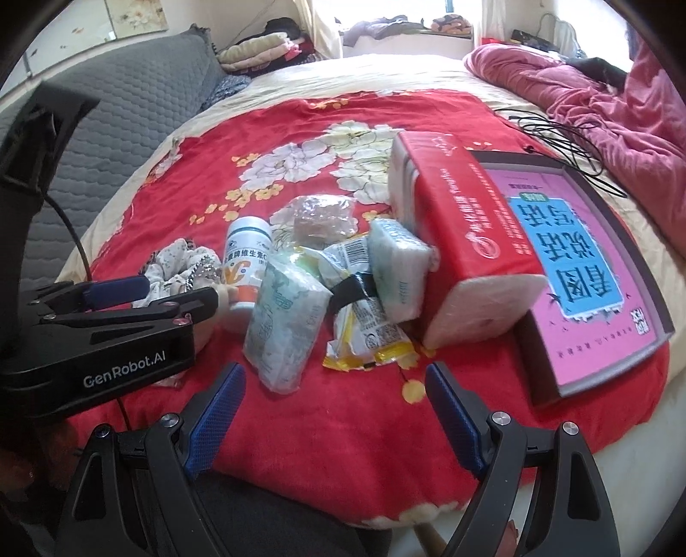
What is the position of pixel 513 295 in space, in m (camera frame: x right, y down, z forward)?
(0.105, 0.001, 0.133)

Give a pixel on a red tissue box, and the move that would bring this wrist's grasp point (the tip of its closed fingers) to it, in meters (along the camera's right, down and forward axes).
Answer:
(463,240), offset (0.070, -0.066, 0.006)

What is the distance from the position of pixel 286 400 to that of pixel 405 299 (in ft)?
0.344

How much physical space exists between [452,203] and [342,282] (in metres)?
0.096

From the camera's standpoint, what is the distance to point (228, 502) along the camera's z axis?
0.128m

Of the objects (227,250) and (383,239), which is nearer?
(383,239)

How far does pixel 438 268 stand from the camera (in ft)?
0.473

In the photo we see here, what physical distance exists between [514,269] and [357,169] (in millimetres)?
271

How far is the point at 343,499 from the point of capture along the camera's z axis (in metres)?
0.134

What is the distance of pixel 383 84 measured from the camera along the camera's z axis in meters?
0.638

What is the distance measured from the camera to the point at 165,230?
339mm

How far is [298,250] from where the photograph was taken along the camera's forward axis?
0.698 ft

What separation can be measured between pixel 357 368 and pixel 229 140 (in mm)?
577

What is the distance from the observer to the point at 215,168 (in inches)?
17.08

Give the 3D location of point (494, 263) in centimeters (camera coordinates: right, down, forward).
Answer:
(8.5, -1.6, 12.5)

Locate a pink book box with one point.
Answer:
[575,257]

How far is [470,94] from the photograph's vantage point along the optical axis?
484mm

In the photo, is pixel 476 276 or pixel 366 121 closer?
pixel 476 276

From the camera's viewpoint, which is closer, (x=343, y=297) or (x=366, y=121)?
(x=343, y=297)
